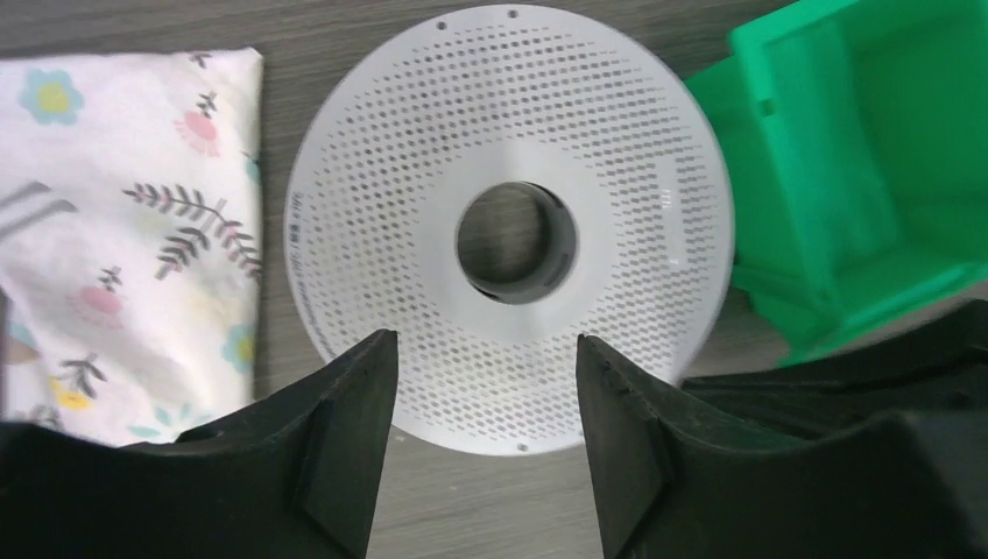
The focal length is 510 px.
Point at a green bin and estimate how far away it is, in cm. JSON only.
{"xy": [845, 96], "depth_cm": 28.7}
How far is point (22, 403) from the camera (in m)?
0.250
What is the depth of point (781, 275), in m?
0.249
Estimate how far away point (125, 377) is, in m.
0.241
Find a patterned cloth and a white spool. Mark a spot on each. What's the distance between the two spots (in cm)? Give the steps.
Patterned cloth: pixel (132, 177), depth ≈ 24.7 cm
White spool: pixel (509, 93), depth ≈ 21.0 cm
Difference across the image ≈ 18.8 cm
Depth difference = 24.7 − 21.0 = 3.7 cm
Total distance = √(difference across the image² + depth difference²) = √(18.8² + 3.7²) = 19.2 cm
